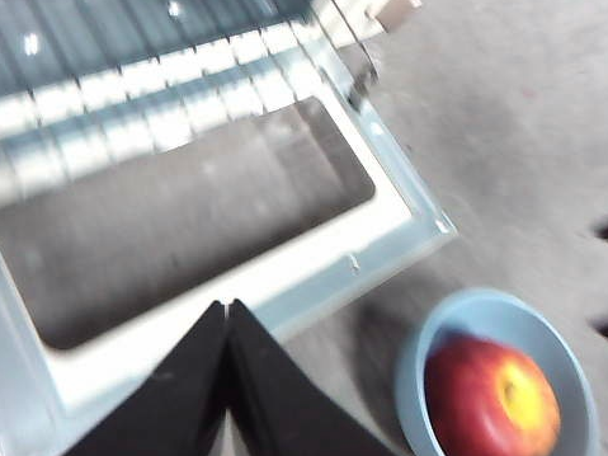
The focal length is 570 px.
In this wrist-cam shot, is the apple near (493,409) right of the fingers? Yes
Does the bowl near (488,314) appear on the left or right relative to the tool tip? I'd say right.
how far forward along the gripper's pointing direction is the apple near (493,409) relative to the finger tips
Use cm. 14.3 centimeters more.
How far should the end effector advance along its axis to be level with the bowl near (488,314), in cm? Around 20.3 centimeters forward.
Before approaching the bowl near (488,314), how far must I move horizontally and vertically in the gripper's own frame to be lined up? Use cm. Go 16.1 centimeters right and 13.6 centimeters down.
